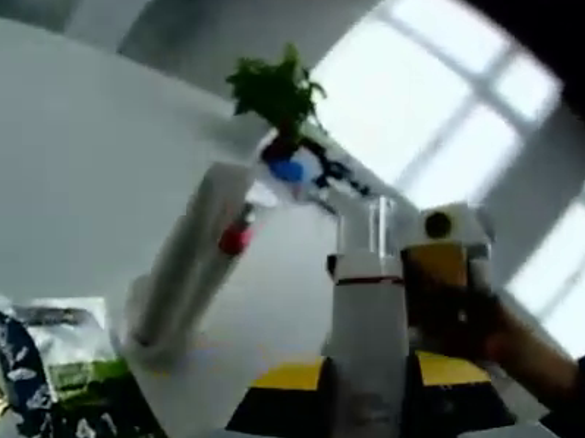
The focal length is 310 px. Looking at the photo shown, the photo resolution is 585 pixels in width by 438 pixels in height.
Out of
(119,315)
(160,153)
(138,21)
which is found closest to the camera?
(119,315)

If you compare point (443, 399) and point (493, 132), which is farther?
point (493, 132)

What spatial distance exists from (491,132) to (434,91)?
528 mm

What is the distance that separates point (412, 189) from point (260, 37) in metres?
1.768

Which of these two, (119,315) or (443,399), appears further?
(119,315)

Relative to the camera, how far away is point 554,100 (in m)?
1.639

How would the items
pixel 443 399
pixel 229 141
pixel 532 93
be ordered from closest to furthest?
pixel 443 399 < pixel 229 141 < pixel 532 93

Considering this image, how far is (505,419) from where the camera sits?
5.0 cm

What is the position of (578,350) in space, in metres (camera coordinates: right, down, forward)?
(2.644, 1.300, 1.824)

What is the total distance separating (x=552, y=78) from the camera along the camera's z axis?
1613 millimetres

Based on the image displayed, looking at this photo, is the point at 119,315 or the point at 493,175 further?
the point at 493,175

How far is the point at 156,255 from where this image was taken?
1.148 feet

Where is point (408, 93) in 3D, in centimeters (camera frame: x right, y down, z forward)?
(81.7, -94.1, 204.9)

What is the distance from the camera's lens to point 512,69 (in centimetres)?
173.5

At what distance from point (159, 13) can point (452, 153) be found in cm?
304.8

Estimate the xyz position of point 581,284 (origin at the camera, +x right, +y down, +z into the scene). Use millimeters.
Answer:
(2408, 573, 1751)

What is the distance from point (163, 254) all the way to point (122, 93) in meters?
0.723

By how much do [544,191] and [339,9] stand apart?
2.179 m

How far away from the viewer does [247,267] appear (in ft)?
1.527

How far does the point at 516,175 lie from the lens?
1.851 meters

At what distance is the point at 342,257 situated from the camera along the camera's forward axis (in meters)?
0.126

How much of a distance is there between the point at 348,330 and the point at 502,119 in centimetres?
242.1

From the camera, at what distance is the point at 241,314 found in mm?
364
